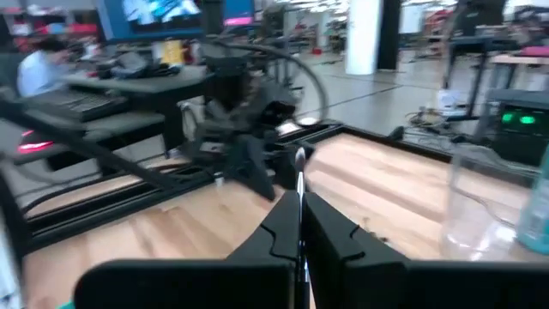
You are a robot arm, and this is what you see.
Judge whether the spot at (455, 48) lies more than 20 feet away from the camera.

no

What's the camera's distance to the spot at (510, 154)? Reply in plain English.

8.1 feet, roughly.

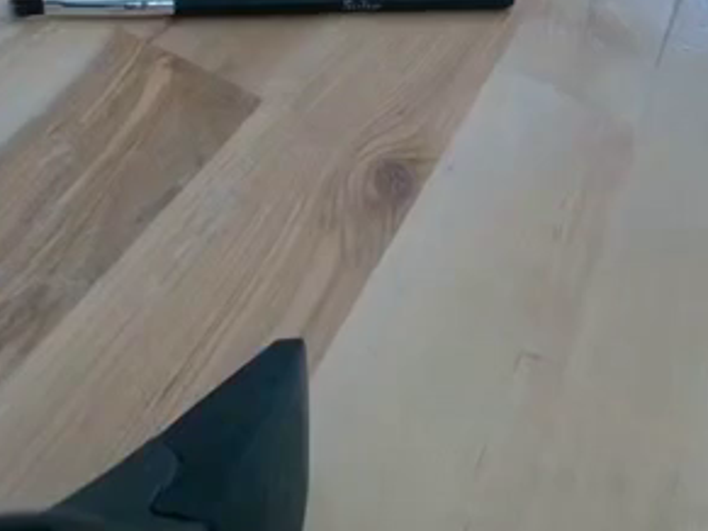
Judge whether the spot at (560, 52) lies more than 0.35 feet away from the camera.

yes

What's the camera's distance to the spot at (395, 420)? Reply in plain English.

0.5 feet, roughly.

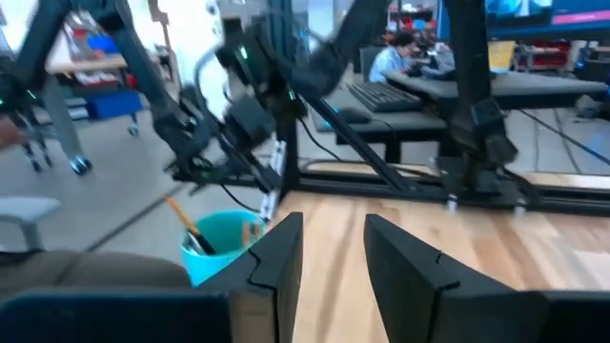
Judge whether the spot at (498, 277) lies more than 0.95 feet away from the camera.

yes

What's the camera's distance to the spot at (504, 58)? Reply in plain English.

3.6 feet, roughly.

